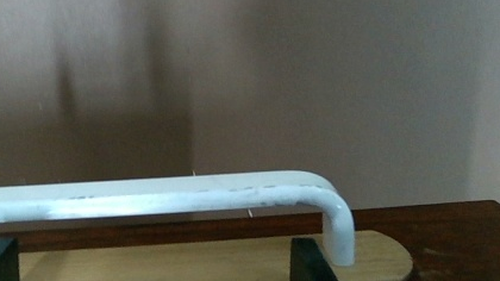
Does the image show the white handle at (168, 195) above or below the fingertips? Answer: Above.
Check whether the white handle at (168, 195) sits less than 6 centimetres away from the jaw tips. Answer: Yes.
